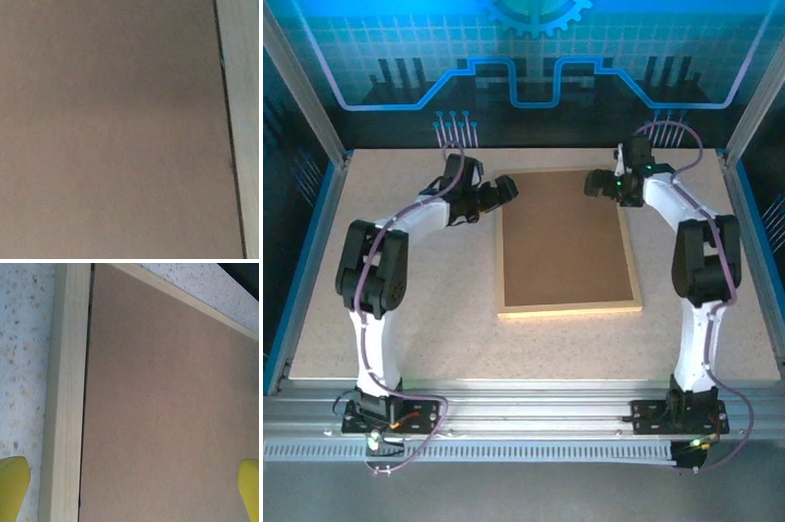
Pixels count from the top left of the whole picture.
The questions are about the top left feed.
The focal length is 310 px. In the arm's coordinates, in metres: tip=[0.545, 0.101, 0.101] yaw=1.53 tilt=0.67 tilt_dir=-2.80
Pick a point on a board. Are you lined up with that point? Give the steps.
Board: pixel (65, 126)
Spot straight below the gripper: (166, 207)
Gap right in the image ≈ -0.056 m
Gap up in the image ≈ 0.045 m
Image right, in the arm's axes = (cos(yaw), sin(yaw)) = (cos(1.53), sin(1.53)) = (0.041, 0.999)
Image up, in the arm's axes = (-sin(yaw), cos(yaw)) = (-0.999, 0.041)
Move = gap right · image right + gap up · image up = -0.056 · (0.041, 0.999) + 0.045 · (-0.999, 0.041) = (-0.047, -0.054) m
Target = tip + move = (0.545, 0.101) + (-0.047, -0.054) = (0.498, 0.047) m
Length of the move = √((-0.047)² + (-0.054)²) = 0.072 m
Lined up (within 0.02 m)? 0.072 ≥ 0.02, so no
